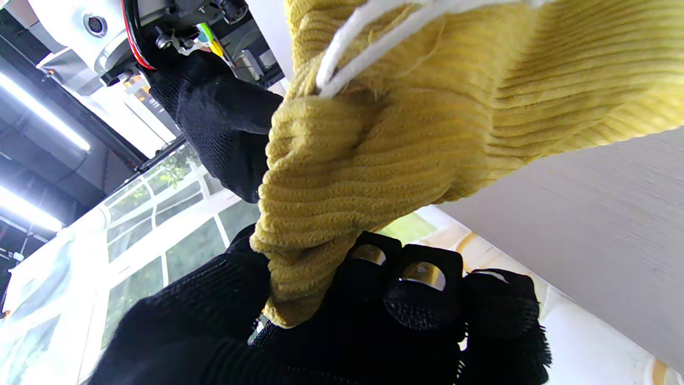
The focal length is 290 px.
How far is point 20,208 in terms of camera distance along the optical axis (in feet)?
8.305

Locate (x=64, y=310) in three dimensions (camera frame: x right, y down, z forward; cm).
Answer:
(-64.2, 25.1, 68.5)

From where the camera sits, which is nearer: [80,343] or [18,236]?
[80,343]

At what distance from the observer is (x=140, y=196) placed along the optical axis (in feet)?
3.113

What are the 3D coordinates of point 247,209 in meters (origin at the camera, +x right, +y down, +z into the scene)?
(-0.214, 0.012, 0.726)

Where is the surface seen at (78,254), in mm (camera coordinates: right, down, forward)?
(-735, 144, 832)

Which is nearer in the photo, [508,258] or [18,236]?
[508,258]

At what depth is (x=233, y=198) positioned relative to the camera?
0.776 metres

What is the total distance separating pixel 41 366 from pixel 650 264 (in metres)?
0.997

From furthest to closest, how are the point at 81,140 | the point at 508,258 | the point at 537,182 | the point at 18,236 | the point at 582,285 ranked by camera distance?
the point at 81,140 > the point at 18,236 > the point at 508,258 > the point at 582,285 > the point at 537,182

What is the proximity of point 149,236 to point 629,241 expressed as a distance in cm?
92.7

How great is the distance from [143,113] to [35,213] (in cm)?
132.9

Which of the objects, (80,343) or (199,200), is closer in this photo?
(80,343)

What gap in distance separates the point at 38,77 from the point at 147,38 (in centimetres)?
491.1

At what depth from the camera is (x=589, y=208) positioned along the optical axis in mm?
293

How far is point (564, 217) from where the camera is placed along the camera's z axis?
1.087 feet

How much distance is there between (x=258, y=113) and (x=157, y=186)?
0.953m

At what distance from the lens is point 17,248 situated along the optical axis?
223.5cm

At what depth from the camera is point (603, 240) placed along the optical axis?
303 mm

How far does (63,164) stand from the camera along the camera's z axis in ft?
11.640

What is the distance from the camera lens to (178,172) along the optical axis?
97.8 centimetres

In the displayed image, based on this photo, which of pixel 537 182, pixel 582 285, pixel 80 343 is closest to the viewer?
pixel 537 182

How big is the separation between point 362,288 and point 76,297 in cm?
90.9
